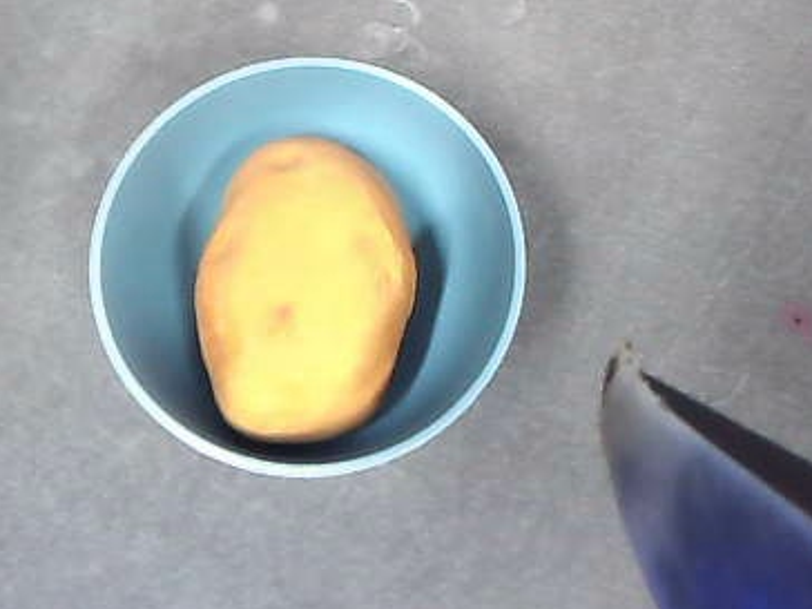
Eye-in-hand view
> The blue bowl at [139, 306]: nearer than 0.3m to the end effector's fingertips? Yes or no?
yes
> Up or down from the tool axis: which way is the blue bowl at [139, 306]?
down
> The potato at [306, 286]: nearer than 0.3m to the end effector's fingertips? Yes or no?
yes
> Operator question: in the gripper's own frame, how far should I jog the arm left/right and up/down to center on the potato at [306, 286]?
0.006m to the right; 0.051m down
